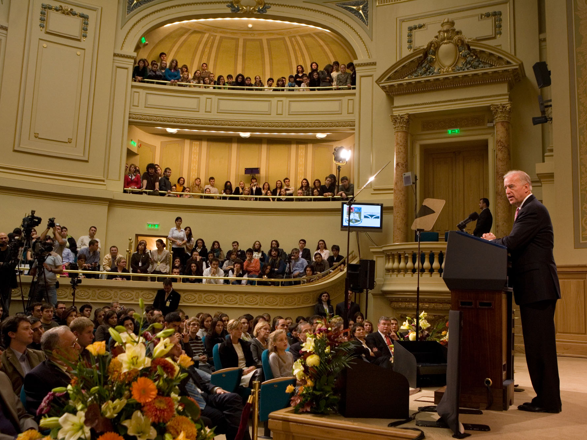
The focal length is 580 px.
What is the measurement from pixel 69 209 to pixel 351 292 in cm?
604

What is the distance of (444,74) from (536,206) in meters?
8.60

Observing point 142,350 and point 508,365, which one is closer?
point 142,350

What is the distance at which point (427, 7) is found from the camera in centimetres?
1214

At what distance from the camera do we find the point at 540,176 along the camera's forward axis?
885 centimetres

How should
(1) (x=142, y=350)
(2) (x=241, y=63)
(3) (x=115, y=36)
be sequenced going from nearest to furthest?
(1) (x=142, y=350) → (3) (x=115, y=36) → (2) (x=241, y=63)

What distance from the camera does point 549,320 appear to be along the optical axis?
299 cm

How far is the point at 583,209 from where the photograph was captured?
7.57 meters

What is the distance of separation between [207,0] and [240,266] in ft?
21.9

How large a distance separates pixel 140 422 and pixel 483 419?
66.5 inches

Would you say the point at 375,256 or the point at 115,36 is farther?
the point at 115,36

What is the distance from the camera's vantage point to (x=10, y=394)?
106 inches

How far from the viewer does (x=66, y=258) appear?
9957 mm

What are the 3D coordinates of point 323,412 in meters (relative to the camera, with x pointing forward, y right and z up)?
(2.78, 0.14, -0.92)

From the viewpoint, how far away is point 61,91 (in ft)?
39.8

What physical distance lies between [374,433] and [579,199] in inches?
247

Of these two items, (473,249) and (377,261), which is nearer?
(473,249)

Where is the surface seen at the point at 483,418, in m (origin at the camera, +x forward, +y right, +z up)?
(2.71, 0.88, -0.93)

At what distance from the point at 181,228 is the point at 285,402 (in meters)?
8.38

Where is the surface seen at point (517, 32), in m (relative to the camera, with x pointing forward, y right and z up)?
(11.32, 4.36, 3.66)

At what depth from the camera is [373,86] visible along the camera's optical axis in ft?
41.5

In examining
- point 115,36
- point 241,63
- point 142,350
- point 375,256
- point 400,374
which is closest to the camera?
point 142,350

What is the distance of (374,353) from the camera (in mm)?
5829
